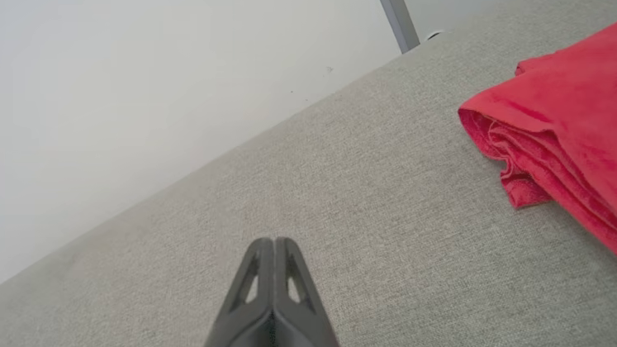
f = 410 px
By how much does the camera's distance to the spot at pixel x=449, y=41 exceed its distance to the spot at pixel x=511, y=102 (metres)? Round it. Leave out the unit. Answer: 0.16
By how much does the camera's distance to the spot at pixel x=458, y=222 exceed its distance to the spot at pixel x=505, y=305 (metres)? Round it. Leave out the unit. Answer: 0.04
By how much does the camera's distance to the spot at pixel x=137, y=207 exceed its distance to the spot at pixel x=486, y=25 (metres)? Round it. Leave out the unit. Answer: 0.09
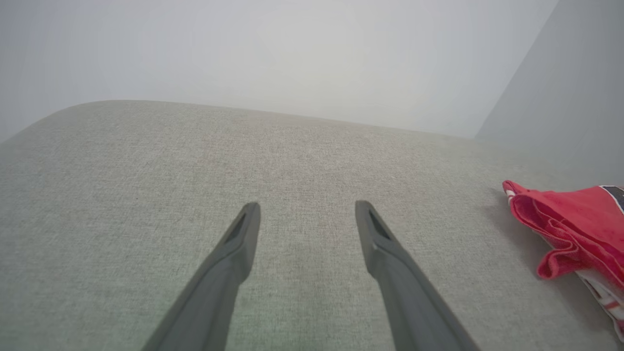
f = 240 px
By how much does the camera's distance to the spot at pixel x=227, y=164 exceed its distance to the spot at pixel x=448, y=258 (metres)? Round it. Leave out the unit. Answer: 0.05
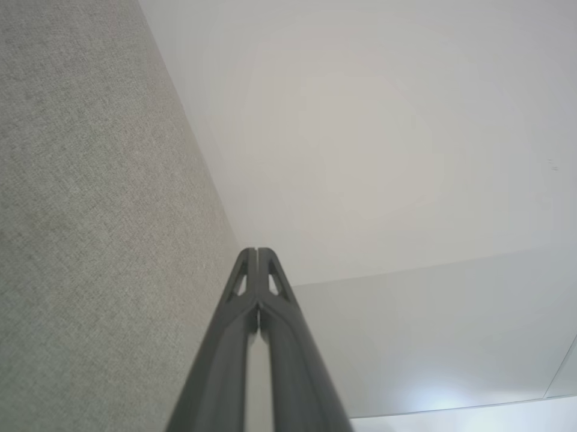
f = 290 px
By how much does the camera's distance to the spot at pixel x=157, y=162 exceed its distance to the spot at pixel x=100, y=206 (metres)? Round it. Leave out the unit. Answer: 0.09
